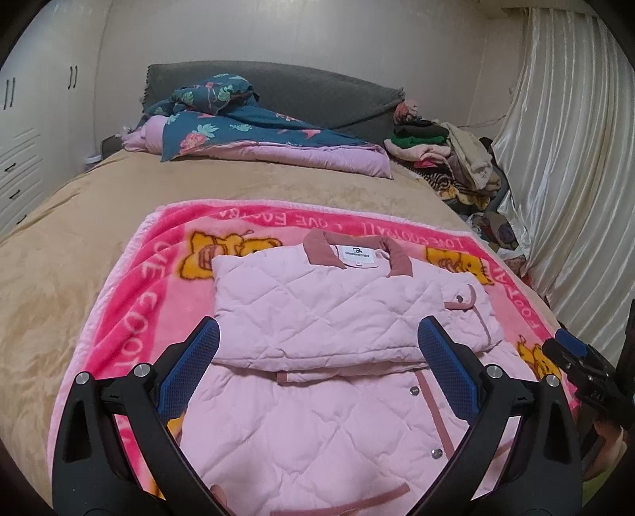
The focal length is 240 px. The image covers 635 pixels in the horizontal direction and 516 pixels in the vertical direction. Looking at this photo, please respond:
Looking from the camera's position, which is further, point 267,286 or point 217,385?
point 267,286

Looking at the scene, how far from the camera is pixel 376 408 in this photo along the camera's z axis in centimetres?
24.2

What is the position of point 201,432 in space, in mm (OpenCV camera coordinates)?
(-116, 182, 174)

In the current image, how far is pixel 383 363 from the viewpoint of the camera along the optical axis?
0.280 metres

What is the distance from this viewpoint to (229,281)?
1.073 ft

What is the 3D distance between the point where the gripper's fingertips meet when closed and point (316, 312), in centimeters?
18.3

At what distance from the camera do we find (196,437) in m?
0.169

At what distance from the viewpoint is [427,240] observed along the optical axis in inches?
27.51

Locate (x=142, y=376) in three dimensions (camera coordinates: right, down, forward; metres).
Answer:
(-0.058, 0.042, 0.059)

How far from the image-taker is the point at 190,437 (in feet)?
0.548

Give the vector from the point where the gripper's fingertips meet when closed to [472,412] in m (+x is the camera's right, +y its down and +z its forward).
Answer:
(0.050, 0.016, -0.078)

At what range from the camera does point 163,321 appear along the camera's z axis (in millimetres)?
306

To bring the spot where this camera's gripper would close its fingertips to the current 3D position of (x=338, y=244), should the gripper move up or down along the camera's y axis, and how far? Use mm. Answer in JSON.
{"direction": "up", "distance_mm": 52}

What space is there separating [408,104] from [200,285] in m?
2.032

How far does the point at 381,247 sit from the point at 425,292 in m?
0.211

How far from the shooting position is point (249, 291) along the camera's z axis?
320 millimetres

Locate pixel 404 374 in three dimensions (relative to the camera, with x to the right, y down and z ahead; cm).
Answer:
(12.1, 16.8, 28.9)

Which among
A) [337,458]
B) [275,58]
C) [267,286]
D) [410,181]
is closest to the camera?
[337,458]

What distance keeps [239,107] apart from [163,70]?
3.341 feet

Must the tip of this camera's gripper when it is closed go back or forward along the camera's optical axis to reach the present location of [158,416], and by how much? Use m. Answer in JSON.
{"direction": "back", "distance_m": 0.086}

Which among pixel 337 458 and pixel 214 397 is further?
pixel 214 397

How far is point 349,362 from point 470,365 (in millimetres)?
208

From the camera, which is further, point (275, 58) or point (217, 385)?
point (275, 58)

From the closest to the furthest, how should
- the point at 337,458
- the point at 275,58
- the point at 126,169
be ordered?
1. the point at 337,458
2. the point at 126,169
3. the point at 275,58

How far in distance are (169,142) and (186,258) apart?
3.094 feet

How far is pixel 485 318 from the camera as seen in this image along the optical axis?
372mm

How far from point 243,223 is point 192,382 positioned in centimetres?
51.5
